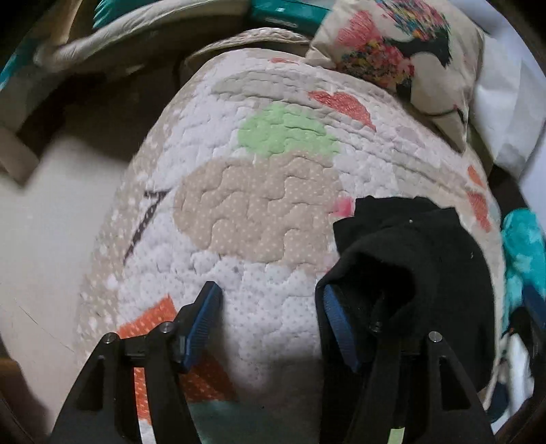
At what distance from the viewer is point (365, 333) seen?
7.3 cm

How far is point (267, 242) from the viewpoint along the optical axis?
13.7 cm

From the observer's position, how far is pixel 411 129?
0.266 meters

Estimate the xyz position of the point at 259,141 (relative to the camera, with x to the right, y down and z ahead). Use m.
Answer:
(-0.011, -0.076, 0.171)

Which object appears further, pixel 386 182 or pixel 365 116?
pixel 365 116

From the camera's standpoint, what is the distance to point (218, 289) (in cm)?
11.7

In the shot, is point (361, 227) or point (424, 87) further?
point (424, 87)

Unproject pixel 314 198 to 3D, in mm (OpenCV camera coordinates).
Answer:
(33, -24, 160)

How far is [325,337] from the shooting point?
0.118m

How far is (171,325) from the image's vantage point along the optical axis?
0.076 m

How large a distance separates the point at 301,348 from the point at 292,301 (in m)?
0.032

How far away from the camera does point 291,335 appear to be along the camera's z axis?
0.118 m

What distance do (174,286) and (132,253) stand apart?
0.138 feet

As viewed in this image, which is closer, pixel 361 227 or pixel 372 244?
pixel 372 244

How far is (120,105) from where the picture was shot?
1.991 ft

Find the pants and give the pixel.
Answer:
[427, 266]

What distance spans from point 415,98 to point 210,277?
16.43 inches

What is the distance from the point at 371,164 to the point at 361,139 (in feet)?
0.117
